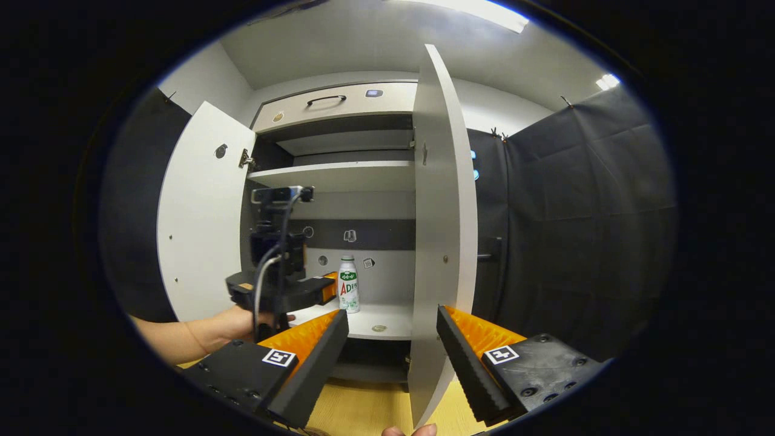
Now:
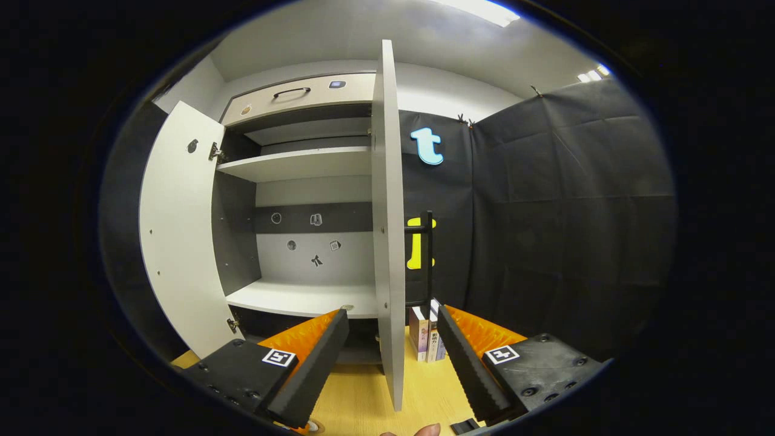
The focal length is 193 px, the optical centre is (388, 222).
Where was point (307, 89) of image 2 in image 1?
[343, 98]
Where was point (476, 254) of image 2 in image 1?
[510, 273]
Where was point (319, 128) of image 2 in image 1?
[356, 140]
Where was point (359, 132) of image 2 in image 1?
[397, 145]
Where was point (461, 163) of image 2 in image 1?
[496, 179]
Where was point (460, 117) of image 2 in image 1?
[493, 131]
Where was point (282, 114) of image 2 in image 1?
[317, 123]
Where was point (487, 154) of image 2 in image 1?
[522, 169]
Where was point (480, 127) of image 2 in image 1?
[514, 141]
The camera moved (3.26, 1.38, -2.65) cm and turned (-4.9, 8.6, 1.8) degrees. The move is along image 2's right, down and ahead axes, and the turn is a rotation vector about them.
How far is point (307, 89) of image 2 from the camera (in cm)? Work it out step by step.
In image 1: (343, 98)
Lens distortion: too large to triangulate
Estimated depth ≈ 38.3 cm
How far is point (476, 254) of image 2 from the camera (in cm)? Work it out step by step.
In image 1: (510, 273)
Lens distortion: too large to triangulate
Estimated depth ≈ 103.5 cm
